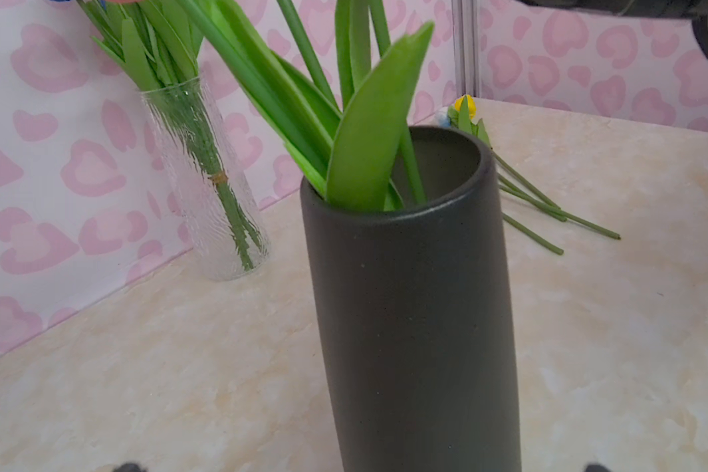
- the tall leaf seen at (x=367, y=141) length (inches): 1.9
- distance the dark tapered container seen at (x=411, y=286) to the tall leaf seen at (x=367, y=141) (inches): 1.7
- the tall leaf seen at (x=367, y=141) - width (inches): 0.7
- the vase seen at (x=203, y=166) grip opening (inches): 2.8
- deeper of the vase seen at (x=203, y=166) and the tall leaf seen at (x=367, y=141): vase
